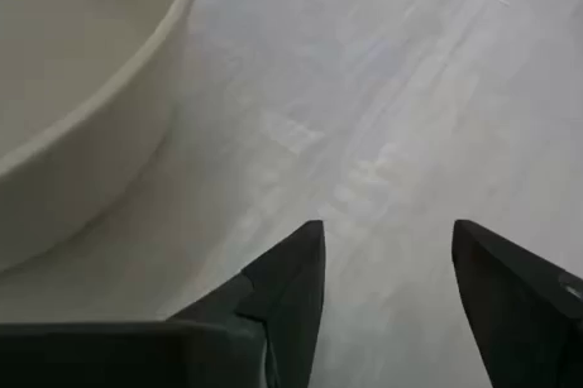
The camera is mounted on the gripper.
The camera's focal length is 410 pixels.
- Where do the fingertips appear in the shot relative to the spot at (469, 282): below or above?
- above
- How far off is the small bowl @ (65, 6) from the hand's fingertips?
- 186 mm
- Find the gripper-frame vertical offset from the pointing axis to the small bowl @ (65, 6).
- 62 mm up
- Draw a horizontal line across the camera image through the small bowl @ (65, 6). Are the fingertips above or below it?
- below
